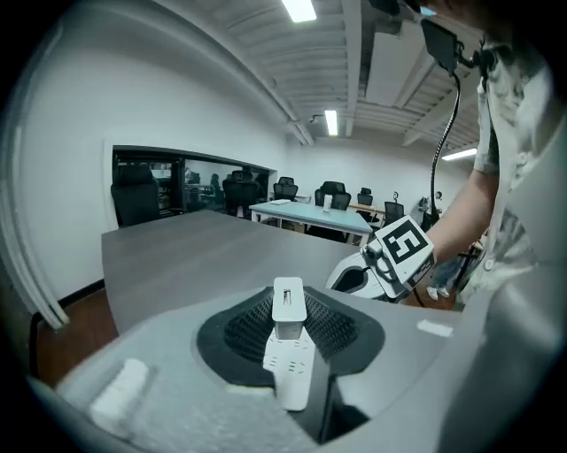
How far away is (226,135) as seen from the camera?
1706 millimetres

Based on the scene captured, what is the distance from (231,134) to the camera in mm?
1784

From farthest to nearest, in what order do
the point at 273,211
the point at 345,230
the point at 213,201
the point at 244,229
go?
the point at 213,201, the point at 273,211, the point at 345,230, the point at 244,229

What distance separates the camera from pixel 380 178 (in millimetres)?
3105

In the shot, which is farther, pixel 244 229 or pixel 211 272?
pixel 244 229

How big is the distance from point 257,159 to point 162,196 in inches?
73.15

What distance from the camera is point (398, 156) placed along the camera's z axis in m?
2.759

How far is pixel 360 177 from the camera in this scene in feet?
10.863

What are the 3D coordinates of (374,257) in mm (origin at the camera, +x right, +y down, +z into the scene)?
(138, 52, 179)

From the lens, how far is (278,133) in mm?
3055

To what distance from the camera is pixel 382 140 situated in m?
2.816

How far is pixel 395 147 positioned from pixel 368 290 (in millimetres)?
4463

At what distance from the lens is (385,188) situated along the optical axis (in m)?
3.106

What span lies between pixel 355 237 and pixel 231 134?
3.144m

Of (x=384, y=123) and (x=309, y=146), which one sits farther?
(x=309, y=146)

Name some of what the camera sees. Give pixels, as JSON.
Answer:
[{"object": "white charger", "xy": [290, 310]}]

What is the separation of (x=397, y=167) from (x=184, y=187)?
476.5 centimetres

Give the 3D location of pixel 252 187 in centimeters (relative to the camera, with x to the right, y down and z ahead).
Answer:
(-42.0, -48.5, 168.5)
